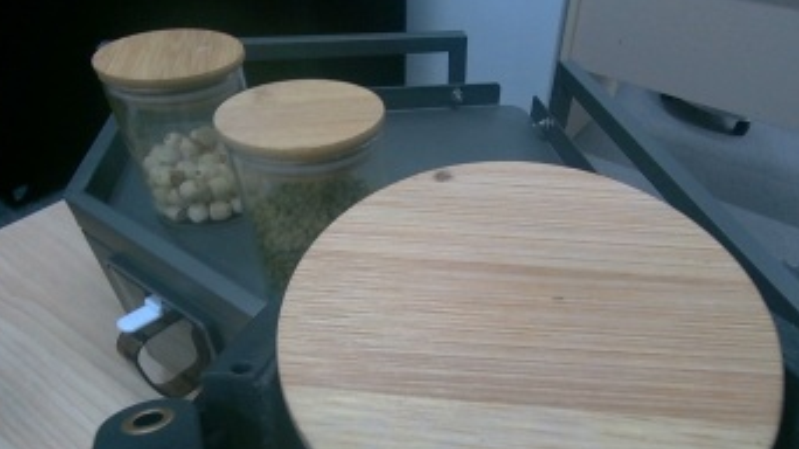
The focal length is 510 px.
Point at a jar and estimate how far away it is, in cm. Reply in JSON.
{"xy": [169, 71], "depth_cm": 22.1}
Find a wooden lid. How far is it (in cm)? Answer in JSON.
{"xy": [538, 445], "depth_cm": 5.9}
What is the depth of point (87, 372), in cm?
34.7
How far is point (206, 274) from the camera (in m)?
0.218
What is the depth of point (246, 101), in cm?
20.1
